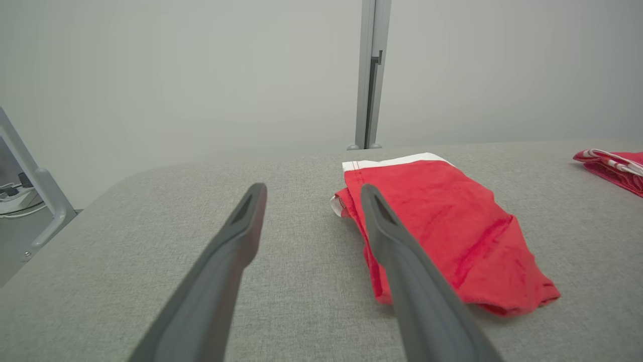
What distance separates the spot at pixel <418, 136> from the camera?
75.0 cm
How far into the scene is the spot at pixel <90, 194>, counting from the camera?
79.7 cm
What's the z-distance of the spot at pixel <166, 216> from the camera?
31.0 cm
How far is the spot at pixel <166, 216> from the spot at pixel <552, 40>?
95.2 cm
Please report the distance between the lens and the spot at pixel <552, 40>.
61.1 cm
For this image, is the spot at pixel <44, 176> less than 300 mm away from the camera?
No
